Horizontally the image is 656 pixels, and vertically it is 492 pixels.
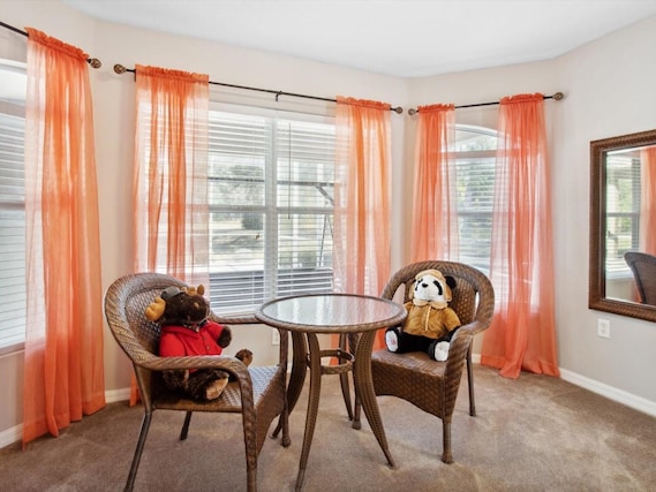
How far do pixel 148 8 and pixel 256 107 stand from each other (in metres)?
0.86

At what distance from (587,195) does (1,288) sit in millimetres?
3707

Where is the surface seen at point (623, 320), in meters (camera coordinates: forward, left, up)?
(2.53, -1.98, -0.50)

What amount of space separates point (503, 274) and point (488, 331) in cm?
49

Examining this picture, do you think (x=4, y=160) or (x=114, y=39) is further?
(x=114, y=39)

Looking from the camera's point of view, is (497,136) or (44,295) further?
(497,136)

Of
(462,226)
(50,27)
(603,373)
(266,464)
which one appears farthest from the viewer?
(462,226)

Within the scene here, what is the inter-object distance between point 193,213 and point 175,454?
141 cm

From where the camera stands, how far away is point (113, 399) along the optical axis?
254cm

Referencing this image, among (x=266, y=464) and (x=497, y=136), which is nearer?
(x=266, y=464)

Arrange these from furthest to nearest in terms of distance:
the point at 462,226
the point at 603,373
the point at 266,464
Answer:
the point at 462,226 → the point at 603,373 → the point at 266,464

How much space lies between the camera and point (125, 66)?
98.6 inches

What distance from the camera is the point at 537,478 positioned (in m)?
1.74

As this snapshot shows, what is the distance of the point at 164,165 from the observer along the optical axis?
249 cm

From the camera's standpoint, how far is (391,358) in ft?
6.94

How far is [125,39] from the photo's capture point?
250cm

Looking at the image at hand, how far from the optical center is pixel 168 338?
1.71 meters

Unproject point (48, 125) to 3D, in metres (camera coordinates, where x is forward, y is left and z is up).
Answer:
(2.11, 1.50, 0.65)

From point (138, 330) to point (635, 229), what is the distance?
298 cm

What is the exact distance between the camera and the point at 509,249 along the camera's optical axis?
9.75 ft

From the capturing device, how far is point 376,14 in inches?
93.3

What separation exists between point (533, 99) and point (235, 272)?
260 cm

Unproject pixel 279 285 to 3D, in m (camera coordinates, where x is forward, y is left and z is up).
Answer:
(3.02, 0.38, -0.31)
